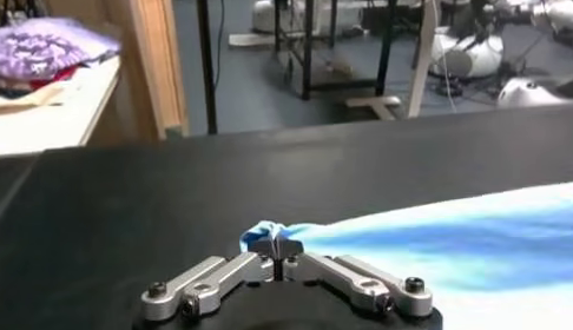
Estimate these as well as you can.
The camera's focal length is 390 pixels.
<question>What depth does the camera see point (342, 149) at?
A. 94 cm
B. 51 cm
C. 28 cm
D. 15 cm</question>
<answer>B. 51 cm</answer>
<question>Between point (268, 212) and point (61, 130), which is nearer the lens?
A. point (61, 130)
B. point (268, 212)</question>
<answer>B. point (268, 212)</answer>
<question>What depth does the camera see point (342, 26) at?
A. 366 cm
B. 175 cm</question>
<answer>A. 366 cm</answer>
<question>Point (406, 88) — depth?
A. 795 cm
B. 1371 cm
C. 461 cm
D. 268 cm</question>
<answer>D. 268 cm</answer>
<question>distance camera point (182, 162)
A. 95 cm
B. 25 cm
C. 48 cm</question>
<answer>C. 48 cm</answer>
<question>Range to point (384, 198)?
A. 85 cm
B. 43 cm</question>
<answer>B. 43 cm</answer>
